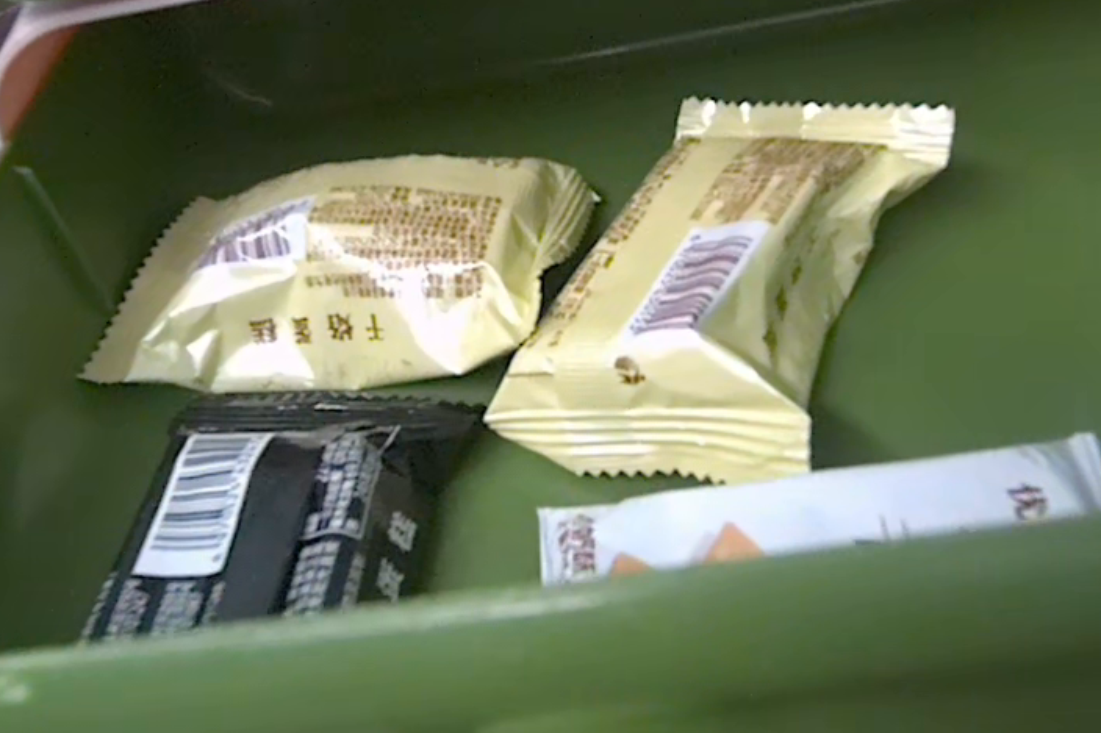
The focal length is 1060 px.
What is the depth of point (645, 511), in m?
0.147
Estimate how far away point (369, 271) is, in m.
0.180
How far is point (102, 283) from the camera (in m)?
0.191
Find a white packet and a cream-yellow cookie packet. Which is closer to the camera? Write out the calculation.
White packet: pixel (1025, 483), depth: about 13.7 cm
Cream-yellow cookie packet: pixel (660, 374), depth: about 15.9 cm
Compare the depths: 13.7 < 15.9
Closer: white packet
